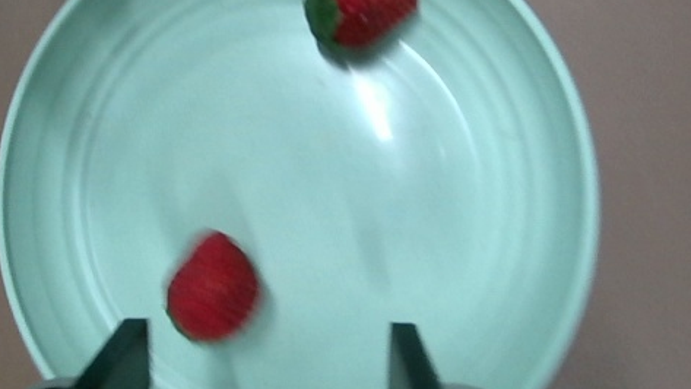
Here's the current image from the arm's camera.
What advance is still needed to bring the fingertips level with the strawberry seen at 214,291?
Roughly 2.4 centimeters
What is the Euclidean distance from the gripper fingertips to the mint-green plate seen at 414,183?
Roughly 7.6 centimeters
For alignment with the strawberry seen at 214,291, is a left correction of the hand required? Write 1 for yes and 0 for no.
1
